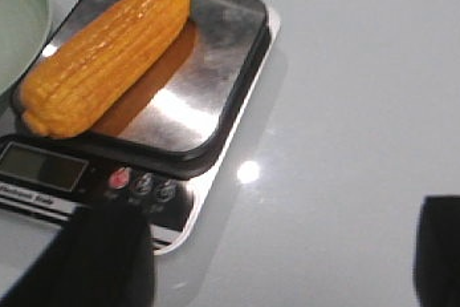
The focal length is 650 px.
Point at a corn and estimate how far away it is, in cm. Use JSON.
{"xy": [70, 88], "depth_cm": 36.2}
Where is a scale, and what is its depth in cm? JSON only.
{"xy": [154, 154], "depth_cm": 38.2}
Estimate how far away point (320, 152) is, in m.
0.413
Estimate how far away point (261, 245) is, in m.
0.373
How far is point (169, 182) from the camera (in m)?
0.375
